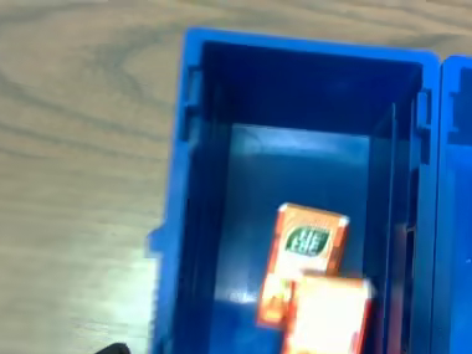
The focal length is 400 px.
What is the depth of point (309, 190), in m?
0.231
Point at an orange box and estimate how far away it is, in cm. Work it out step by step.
Pixel: (329, 303)
Opposite edges: (284, 338), (360, 352)
Span in pixels = √((360 - 284)² + (352 - 338)²) = 77 px
True span ≈ 3.4 cm
Distance from the camera = focal length · true span / span in pixels = 400 · 3.4 / 77 = 17.7 cm
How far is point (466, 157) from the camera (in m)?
0.238
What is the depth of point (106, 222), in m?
0.224
